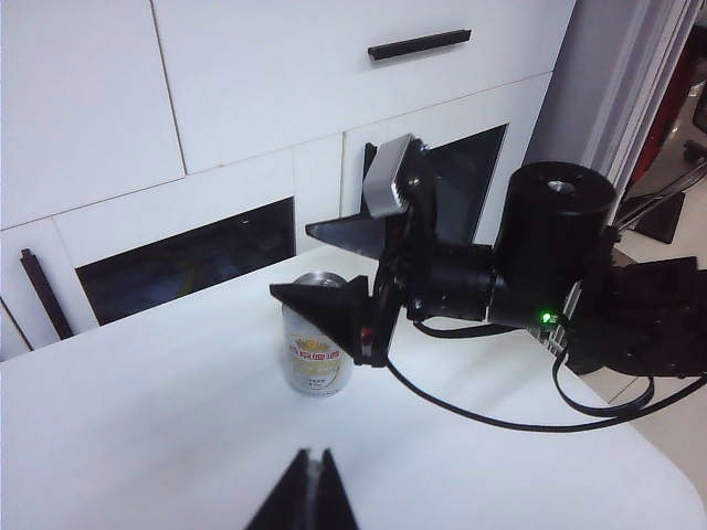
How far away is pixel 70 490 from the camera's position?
408 mm

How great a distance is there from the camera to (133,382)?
48.4 cm

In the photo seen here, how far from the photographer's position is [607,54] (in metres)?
0.740

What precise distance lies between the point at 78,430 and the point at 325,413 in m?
0.217

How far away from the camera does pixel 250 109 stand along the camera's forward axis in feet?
1.743

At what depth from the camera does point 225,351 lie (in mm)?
517

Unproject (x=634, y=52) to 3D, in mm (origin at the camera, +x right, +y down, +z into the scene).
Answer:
(384, -302, 711)

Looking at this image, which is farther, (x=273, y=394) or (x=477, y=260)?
(x=273, y=394)

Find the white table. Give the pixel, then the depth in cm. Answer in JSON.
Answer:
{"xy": [165, 443], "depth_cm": 44.2}

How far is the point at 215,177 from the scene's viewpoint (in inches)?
22.01

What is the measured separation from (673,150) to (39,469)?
2720 millimetres

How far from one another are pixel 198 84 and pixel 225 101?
1.35 inches

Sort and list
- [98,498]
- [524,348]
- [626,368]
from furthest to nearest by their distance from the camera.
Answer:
[524,348], [98,498], [626,368]

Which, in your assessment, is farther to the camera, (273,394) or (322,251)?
(322,251)

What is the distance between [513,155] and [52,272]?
728 mm

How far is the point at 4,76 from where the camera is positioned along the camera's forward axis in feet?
1.269

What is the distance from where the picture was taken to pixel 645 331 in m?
0.302

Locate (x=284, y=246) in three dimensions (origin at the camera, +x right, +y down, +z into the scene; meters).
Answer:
(-0.109, -0.027, 0.693)
